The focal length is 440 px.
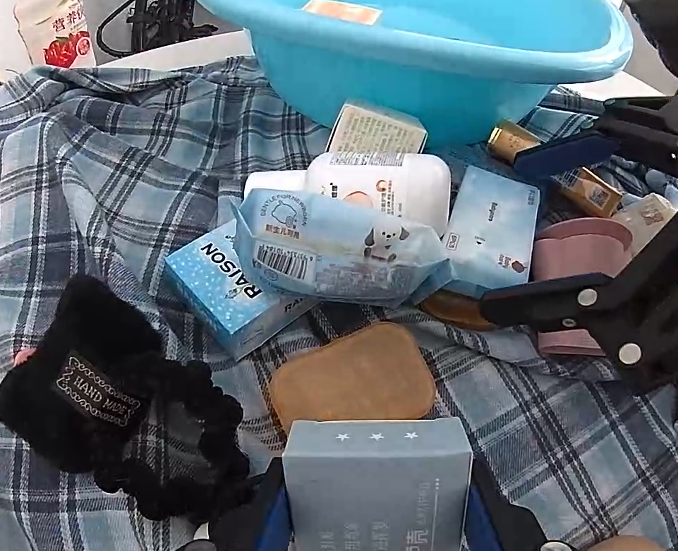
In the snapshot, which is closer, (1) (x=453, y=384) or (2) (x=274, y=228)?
(2) (x=274, y=228)

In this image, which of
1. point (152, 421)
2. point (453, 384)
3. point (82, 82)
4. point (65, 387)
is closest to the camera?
point (65, 387)

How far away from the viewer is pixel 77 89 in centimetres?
26.9

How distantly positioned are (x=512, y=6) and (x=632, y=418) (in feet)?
1.192

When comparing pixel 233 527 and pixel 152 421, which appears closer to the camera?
pixel 233 527

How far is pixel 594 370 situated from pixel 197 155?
0.904 feet

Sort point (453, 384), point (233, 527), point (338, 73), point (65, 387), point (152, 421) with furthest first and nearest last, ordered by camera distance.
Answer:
point (338, 73) > point (453, 384) > point (152, 421) > point (65, 387) > point (233, 527)

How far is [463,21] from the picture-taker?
36.9cm

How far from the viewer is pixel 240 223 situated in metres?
0.155

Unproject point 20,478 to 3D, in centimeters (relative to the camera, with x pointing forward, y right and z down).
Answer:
(13.2, -13.9, 7.6)

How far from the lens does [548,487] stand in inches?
6.10

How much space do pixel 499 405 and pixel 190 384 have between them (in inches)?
5.12

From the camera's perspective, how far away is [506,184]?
213 mm

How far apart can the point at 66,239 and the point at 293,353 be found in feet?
0.449

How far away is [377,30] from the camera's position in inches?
6.89

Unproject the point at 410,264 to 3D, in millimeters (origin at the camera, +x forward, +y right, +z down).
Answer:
(163, 27, -5)

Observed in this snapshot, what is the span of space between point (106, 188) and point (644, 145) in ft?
0.889

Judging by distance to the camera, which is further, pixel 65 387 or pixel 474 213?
pixel 474 213

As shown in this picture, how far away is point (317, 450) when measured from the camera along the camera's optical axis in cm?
9.8

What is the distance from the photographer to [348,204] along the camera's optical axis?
164 mm

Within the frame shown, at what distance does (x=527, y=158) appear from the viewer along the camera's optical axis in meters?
0.213

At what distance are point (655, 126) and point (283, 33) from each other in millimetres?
179

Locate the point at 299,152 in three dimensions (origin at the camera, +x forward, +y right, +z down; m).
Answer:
(0.285, -0.027, -0.084)
